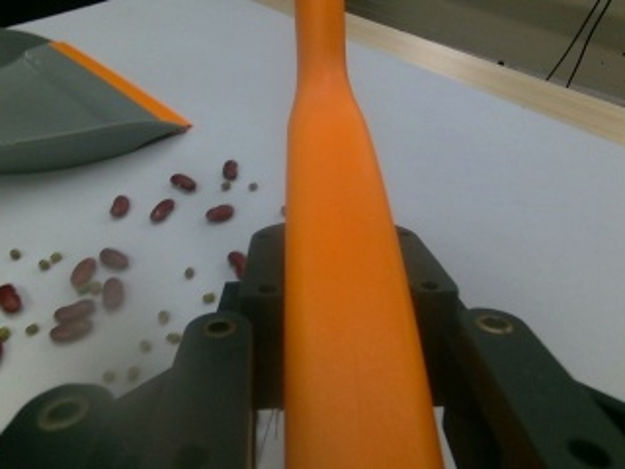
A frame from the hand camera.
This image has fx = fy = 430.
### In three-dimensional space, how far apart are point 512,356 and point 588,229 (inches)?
around 7.5 in

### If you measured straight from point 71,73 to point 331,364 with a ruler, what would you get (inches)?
around 12.8 in

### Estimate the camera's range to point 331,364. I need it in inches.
around 2.7 in

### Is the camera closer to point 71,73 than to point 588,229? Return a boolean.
false

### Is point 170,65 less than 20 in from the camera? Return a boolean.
true

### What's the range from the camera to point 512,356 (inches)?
around 2.6 in

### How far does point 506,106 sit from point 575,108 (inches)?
around 3.4 in

